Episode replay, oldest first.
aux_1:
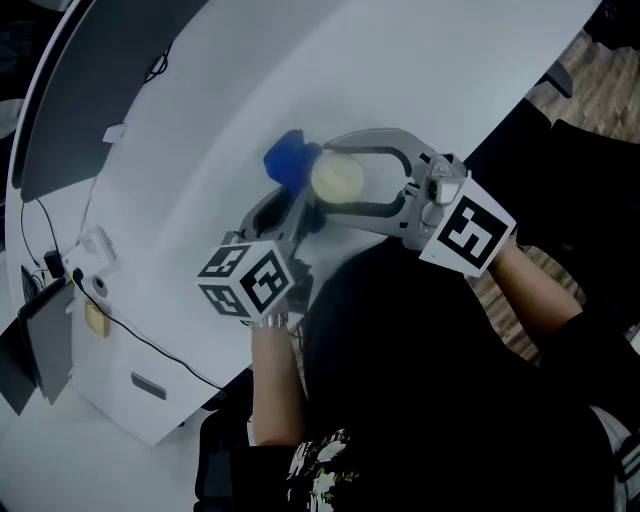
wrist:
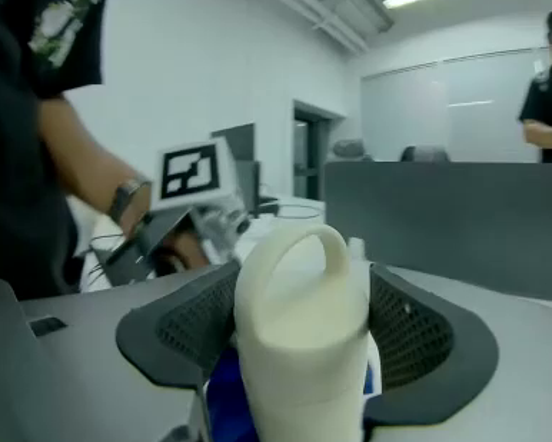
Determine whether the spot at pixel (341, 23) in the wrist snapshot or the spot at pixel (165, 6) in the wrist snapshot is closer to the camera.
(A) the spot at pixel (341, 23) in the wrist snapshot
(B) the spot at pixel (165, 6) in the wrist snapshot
B

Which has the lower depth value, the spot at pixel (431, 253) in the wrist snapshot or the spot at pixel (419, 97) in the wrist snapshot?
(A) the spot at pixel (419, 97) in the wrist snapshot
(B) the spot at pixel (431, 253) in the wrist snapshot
B

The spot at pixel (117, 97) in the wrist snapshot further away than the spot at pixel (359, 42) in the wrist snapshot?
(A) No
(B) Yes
A

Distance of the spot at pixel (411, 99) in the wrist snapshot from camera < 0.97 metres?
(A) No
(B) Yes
A

